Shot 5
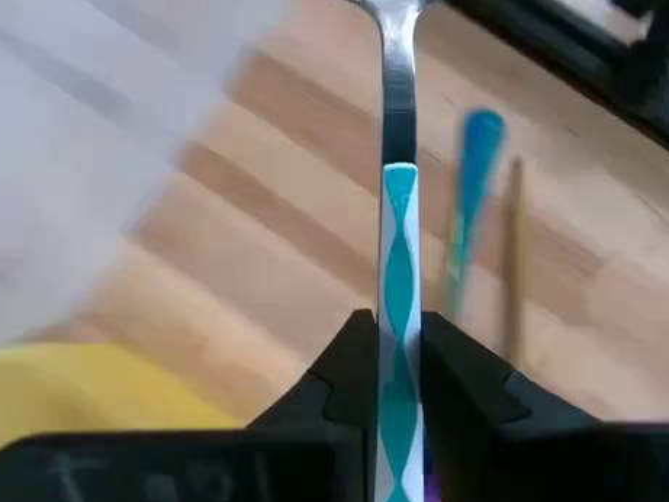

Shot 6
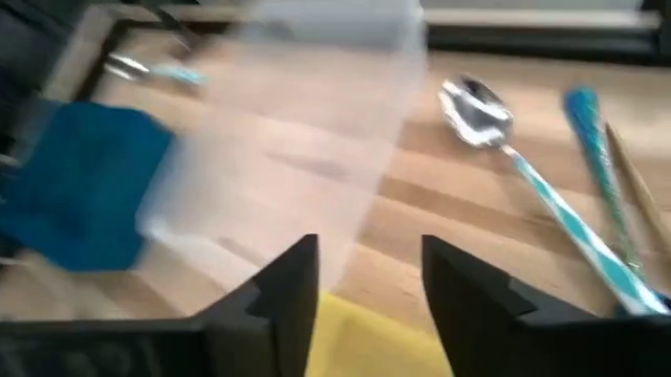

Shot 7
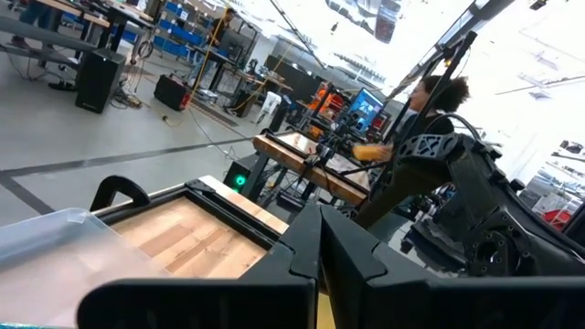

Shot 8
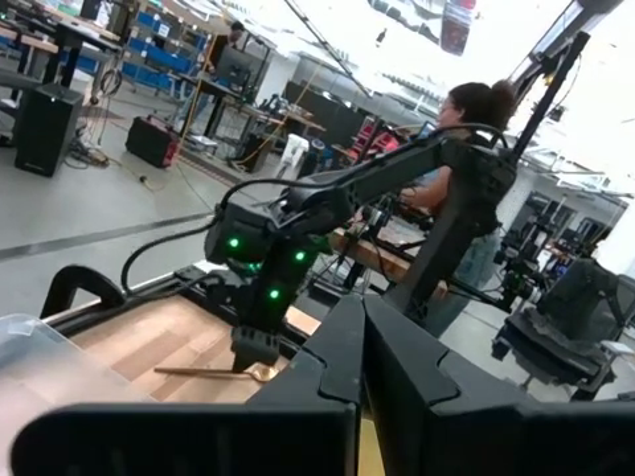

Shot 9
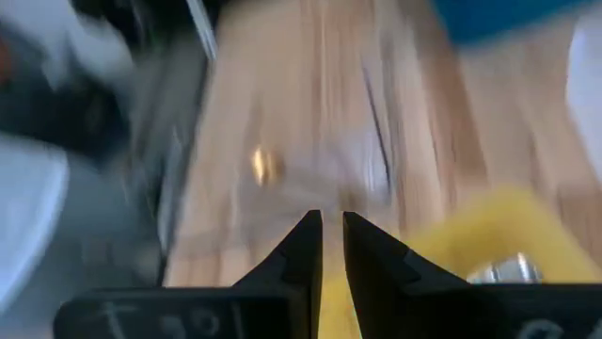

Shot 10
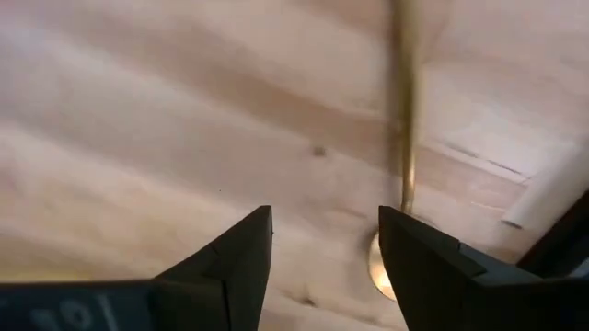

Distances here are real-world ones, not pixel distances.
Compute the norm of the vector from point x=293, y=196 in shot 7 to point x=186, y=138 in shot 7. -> 173.8 cm
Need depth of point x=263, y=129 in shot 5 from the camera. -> 23.7 cm
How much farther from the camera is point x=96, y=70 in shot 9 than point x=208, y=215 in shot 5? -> 115.8 cm
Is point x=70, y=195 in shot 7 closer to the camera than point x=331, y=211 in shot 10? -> no
